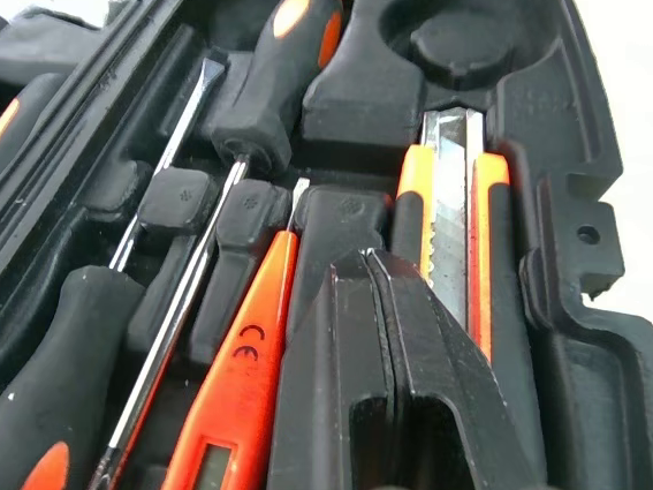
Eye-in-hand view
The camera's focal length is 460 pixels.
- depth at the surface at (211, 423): 84 mm
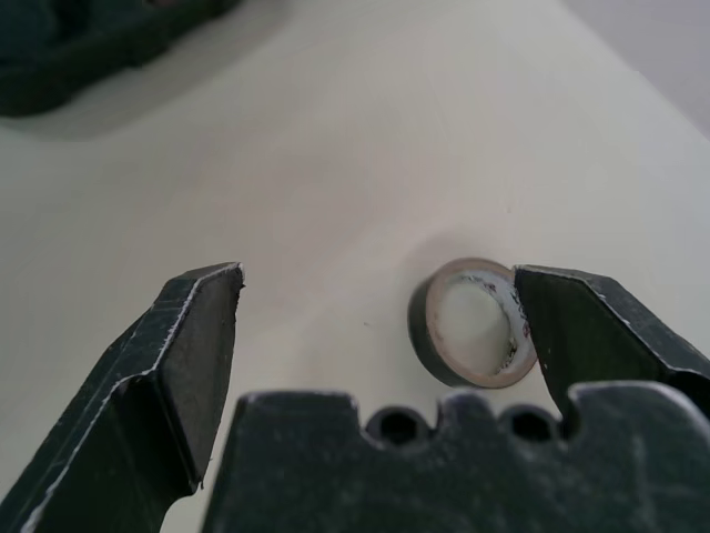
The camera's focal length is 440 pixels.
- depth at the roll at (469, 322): 184 mm
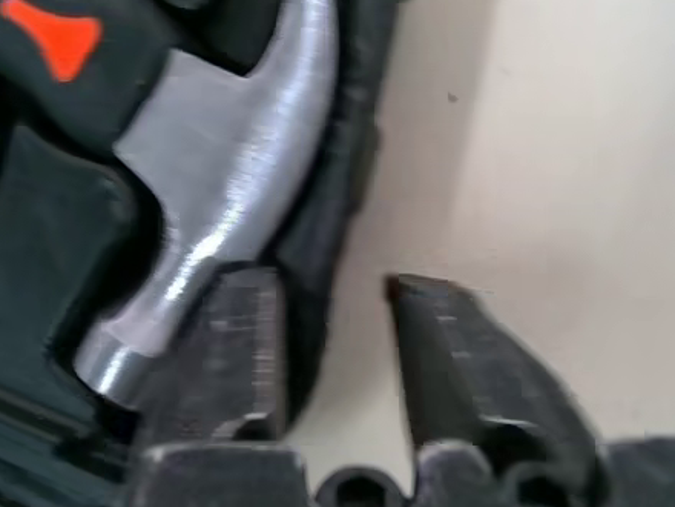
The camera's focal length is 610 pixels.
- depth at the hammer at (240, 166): 107 mm
